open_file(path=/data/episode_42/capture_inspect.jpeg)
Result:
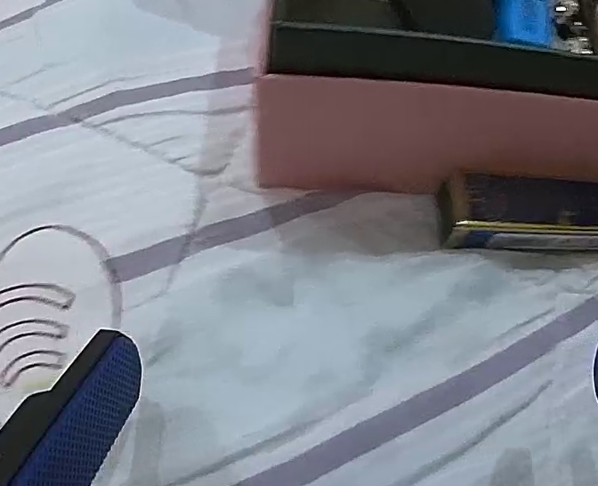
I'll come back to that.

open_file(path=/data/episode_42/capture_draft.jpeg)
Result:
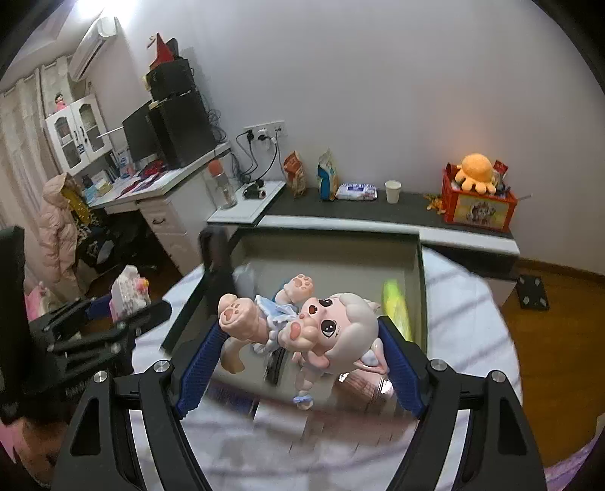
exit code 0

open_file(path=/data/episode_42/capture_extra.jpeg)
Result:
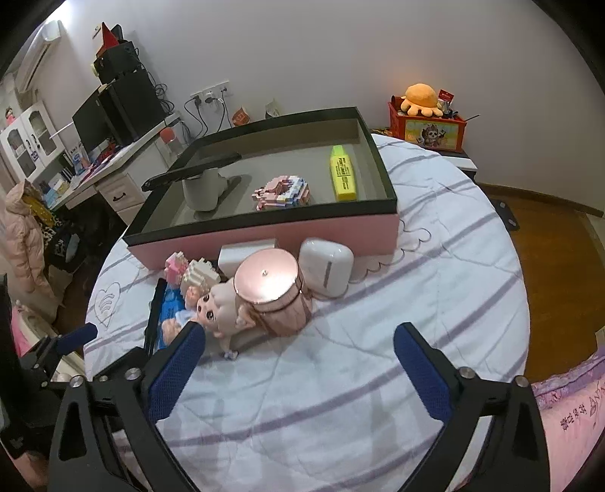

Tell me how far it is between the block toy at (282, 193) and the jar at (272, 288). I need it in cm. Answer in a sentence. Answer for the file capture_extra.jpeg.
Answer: distance from the block toy at (282, 193) to the jar at (272, 288) is roughly 13.2 centimetres
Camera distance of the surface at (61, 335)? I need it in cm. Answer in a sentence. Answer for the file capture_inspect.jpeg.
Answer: The range from the camera to the surface at (61, 335) is 13.6 centimetres.
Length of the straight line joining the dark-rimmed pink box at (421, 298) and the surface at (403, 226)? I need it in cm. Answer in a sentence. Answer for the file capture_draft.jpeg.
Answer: The surface at (403, 226) lies at a distance from the dark-rimmed pink box at (421, 298) of about 72.0 centimetres.
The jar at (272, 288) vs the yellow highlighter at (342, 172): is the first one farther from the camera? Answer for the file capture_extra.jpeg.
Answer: no
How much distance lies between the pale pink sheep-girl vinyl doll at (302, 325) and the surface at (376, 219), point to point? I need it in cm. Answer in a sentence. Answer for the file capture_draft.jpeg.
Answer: From the pale pink sheep-girl vinyl doll at (302, 325) to the surface at (376, 219) it is 90.8 centimetres.
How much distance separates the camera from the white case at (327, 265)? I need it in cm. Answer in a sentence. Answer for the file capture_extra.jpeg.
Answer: The camera is separated from the white case at (327, 265) by 16.9 centimetres.
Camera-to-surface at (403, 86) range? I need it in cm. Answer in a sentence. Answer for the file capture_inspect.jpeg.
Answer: Judging by eye, the surface at (403, 86) is 13.0 centimetres from the camera.
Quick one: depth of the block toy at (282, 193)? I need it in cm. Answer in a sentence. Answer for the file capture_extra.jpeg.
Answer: Measured from the camera, the block toy at (282, 193) is 24.1 centimetres away.
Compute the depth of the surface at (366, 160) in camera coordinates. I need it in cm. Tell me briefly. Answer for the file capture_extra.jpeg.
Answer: The surface at (366, 160) sits 26.8 centimetres from the camera.
